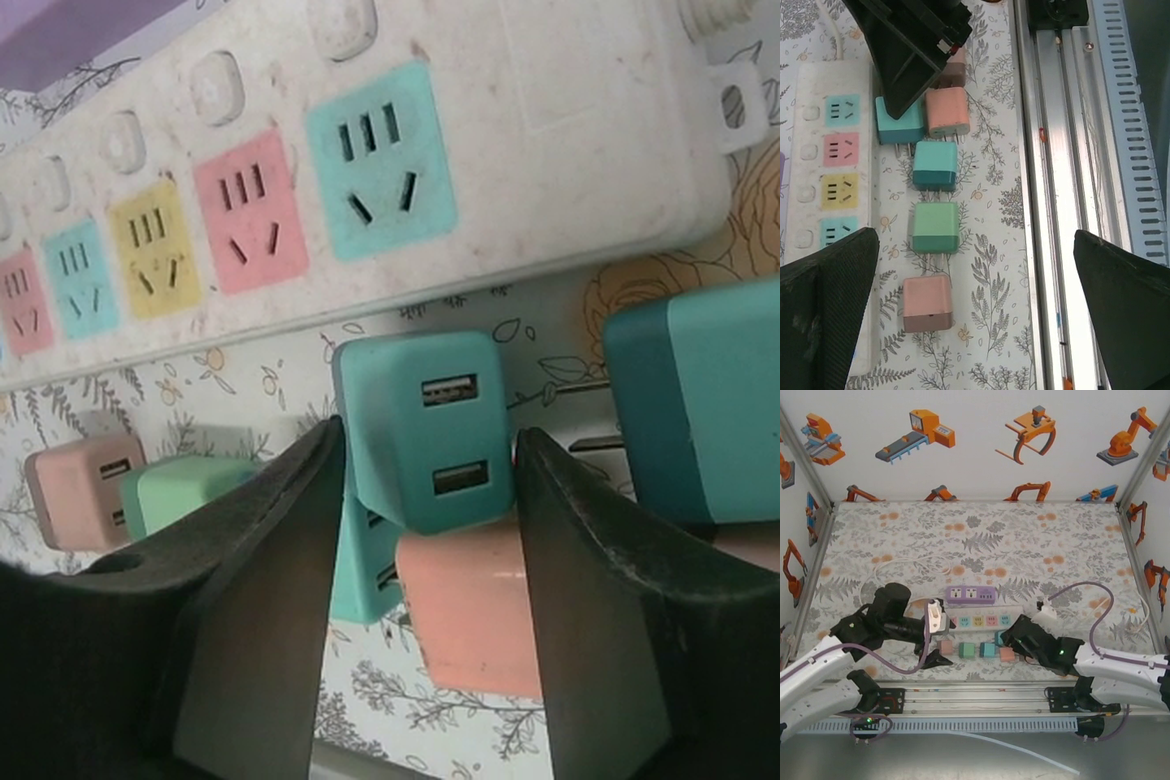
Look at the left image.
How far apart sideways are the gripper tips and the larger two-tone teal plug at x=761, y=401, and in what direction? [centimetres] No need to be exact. right 6 centimetres
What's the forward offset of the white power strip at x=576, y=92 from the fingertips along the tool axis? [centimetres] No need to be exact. 3 centimetres
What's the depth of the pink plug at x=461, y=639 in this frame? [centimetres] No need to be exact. 16 centimetres
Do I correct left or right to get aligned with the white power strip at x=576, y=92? right
